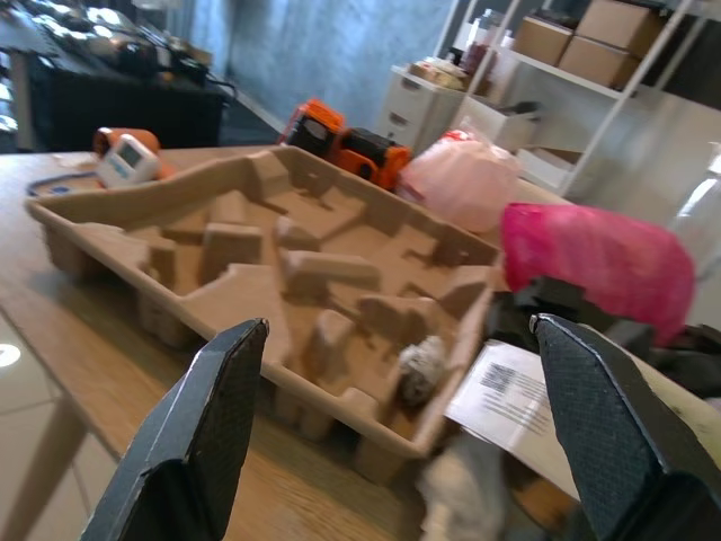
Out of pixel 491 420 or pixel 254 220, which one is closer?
pixel 491 420

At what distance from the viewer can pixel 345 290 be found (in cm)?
40.9

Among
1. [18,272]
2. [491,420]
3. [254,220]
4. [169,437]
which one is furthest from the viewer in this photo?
[254,220]

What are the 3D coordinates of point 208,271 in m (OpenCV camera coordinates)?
(-0.126, 0.006, 0.380)

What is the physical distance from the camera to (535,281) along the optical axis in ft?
1.222

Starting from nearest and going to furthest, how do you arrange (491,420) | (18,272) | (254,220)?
(491,420)
(18,272)
(254,220)

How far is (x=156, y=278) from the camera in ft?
1.092

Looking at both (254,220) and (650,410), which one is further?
(254,220)

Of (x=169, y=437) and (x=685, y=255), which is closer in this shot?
(x=169, y=437)

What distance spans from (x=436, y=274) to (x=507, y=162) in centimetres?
23.7

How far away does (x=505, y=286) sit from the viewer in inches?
19.07

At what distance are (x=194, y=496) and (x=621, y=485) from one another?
66 millimetres

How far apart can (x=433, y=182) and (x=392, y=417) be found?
0.410m

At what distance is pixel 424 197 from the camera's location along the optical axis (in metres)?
0.657

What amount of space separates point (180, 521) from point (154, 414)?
17 millimetres

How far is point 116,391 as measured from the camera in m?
0.266

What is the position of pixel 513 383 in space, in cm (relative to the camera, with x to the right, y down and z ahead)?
(8.5, 6.6, 25.2)

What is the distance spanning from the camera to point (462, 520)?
24.9cm

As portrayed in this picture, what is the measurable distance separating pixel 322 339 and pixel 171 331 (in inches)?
3.97

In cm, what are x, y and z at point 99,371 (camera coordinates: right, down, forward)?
(-15.7, 6.5, 27.5)

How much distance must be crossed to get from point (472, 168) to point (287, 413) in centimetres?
46.7

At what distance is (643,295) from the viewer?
472mm

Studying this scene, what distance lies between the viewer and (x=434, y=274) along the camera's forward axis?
1.711ft
